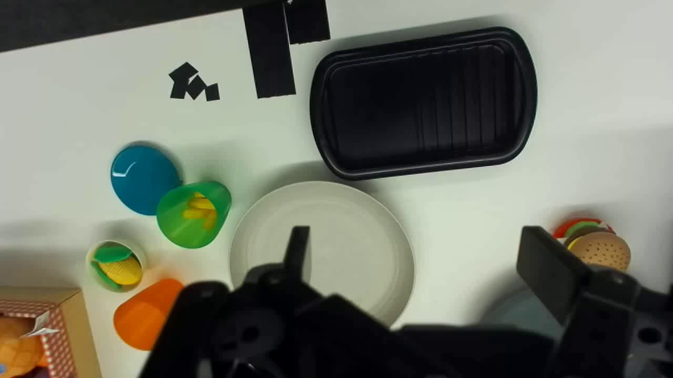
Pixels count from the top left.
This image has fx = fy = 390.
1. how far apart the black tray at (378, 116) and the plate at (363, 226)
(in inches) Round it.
~6 inches
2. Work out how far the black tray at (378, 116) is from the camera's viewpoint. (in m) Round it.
~0.47 meters
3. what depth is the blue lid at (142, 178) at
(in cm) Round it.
~53 centimeters
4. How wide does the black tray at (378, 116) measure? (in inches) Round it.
~6 inches
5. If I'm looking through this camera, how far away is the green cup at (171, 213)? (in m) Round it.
~0.46 meters
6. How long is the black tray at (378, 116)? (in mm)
~261 millimeters
